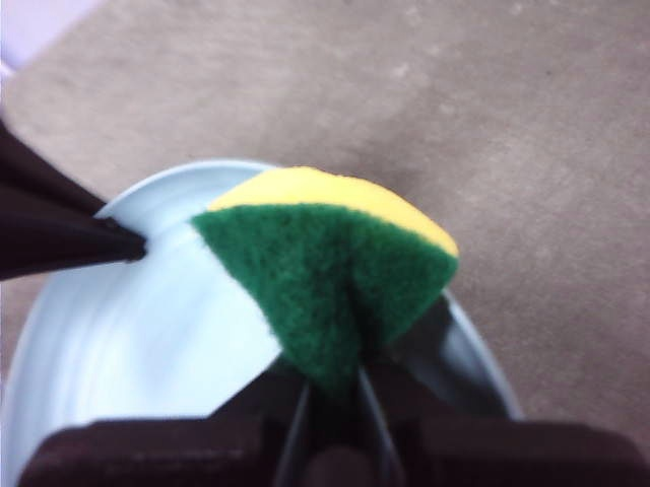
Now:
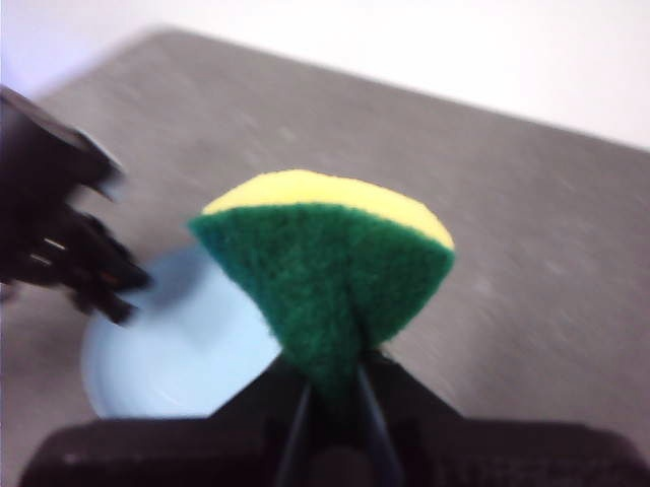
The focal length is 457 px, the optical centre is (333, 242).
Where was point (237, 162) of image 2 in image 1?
[393, 21]
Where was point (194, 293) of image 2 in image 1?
hidden
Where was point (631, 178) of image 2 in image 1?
out of view
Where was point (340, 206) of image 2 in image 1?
moved
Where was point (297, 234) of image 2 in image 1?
moved
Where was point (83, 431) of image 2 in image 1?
on the gripper
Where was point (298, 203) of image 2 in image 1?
moved
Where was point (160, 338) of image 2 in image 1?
hidden
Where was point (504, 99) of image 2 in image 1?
out of view
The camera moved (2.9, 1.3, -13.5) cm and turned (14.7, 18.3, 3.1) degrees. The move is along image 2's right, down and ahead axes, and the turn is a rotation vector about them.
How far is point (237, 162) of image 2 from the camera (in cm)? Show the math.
In image 1: (393, 21)
Lens distortion: small
Corrected for the turn = (393, 21) rotated by (-14.7, -18.3, -3.1) degrees = (238, 152)
Parallax in y = 152 − 162 = -10 px
Pixels from centre = 152 − 242 = -90 px
Depth = (focal length × move down − pixels from centre × move ahead) ÷ parallax = (457 × 1.3 − (-90) × (-13.5)) ÷ (-10) = (594.1 − 1215) ÷ (-10) = -620.9 ÷ (-10) = 62.1 cm
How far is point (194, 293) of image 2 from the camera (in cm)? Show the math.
In image 1: hidden, so can't triangulate
Depth ≈ 48.4 cm
